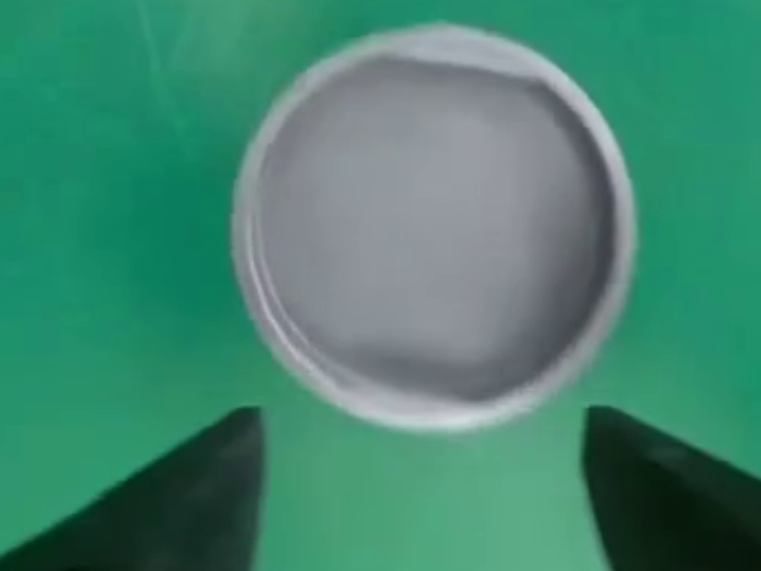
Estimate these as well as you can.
> How do I reposition the tool tip sideways and up or down so it's aimed at the short silver-topped metal can?
0.1 cm left, 2.9 cm up.
> How deep is the short silver-topped metal can relative to the fingertips, in the gripper's pointing direction?
2.5 cm.
